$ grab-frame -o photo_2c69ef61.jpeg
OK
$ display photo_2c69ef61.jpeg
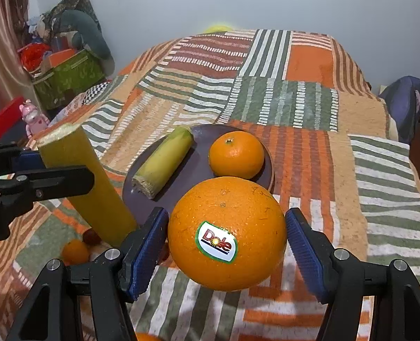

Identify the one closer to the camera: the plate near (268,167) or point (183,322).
Point (183,322)
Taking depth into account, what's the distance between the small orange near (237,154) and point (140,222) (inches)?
5.2 in
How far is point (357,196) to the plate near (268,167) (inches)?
4.6 in
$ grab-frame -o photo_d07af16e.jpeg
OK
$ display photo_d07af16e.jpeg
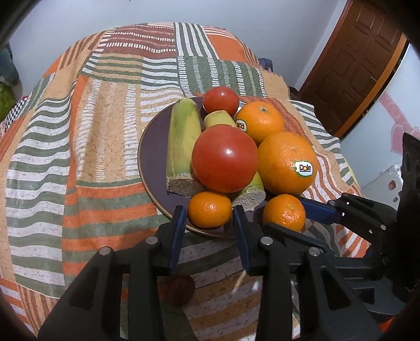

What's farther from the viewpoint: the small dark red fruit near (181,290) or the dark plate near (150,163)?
The dark plate
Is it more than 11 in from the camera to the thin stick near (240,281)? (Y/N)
N
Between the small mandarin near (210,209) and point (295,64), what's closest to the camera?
The small mandarin near (210,209)
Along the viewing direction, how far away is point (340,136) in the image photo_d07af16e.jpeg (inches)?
36.3 in
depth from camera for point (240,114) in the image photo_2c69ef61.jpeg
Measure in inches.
15.5 in
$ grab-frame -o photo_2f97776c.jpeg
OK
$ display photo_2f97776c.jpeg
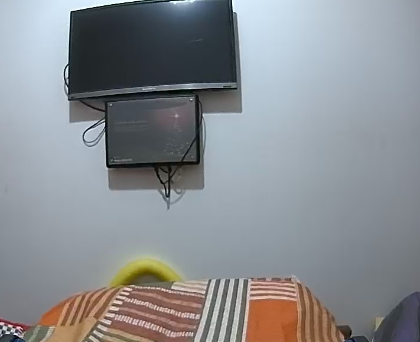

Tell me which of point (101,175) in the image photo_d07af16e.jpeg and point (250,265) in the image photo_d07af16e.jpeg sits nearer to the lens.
Point (250,265) in the image photo_d07af16e.jpeg
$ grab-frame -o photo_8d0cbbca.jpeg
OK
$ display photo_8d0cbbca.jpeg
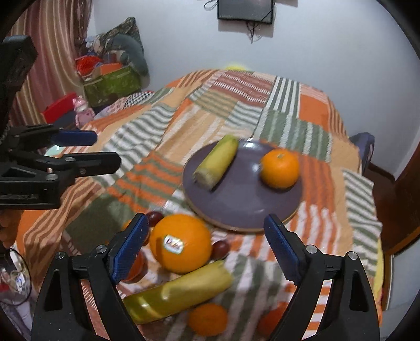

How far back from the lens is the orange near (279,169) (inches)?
8.4 in
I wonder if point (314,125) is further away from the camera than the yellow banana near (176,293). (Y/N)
Y
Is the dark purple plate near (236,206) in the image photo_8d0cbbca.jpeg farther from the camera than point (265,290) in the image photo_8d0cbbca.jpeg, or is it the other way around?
The dark purple plate near (236,206) in the image photo_8d0cbbca.jpeg
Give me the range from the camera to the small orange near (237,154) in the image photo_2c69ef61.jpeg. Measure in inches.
9.0 in
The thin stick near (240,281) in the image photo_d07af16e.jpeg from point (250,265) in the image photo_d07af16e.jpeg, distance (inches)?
2.8 in
